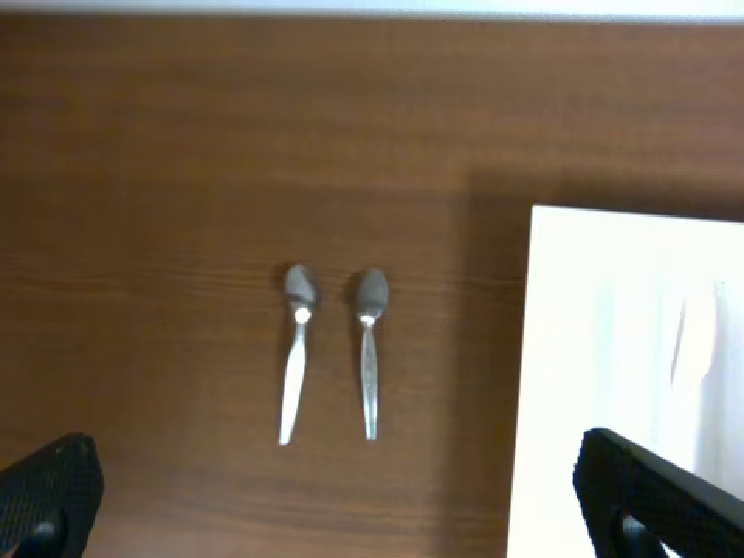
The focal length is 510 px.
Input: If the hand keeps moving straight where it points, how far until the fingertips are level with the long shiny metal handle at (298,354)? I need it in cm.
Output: 25.4 cm
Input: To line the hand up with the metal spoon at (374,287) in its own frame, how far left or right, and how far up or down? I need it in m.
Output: right by 0.024 m, down by 0.105 m
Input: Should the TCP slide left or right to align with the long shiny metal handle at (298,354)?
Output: left
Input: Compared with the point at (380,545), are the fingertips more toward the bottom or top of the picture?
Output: top
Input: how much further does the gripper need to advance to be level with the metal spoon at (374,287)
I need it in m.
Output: 0.277 m
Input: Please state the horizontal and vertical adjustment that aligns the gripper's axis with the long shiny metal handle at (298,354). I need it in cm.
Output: left by 3.4 cm, down by 15.0 cm
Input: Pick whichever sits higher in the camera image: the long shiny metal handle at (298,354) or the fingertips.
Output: the long shiny metal handle at (298,354)
